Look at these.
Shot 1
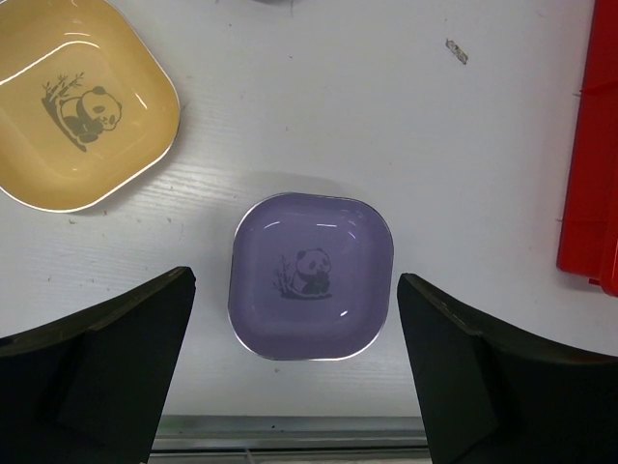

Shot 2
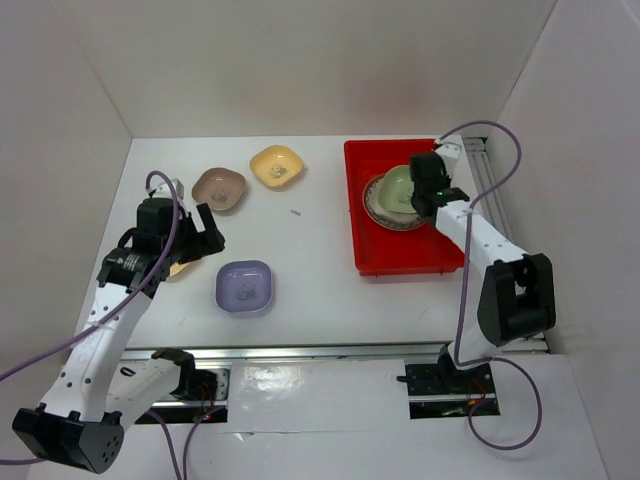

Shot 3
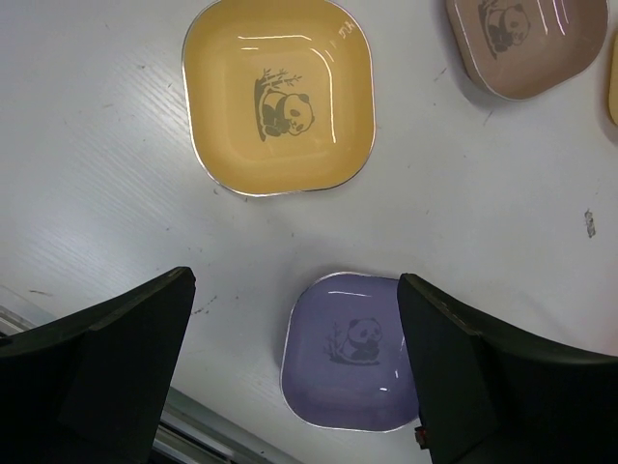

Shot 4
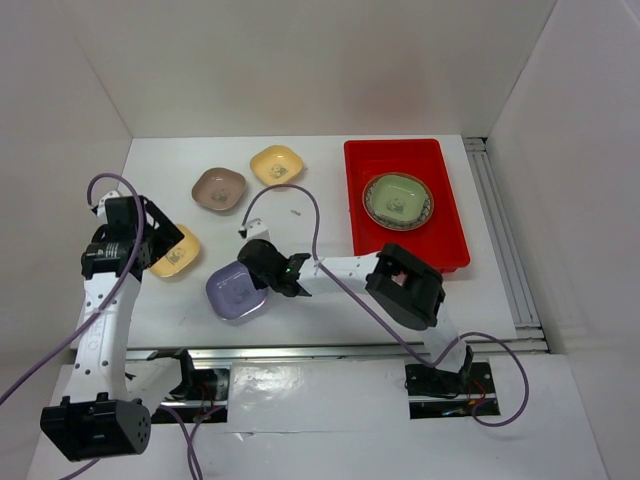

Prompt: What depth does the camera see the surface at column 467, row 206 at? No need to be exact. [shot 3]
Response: Somewhere near 371mm.

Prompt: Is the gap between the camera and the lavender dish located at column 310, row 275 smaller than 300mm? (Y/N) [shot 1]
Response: N.

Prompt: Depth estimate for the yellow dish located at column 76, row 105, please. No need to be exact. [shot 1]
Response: I'd say 299mm.

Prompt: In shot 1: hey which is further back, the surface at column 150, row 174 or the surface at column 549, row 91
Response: It's the surface at column 549, row 91.

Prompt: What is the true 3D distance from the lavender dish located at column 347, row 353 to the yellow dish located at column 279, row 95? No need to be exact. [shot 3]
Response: 242mm

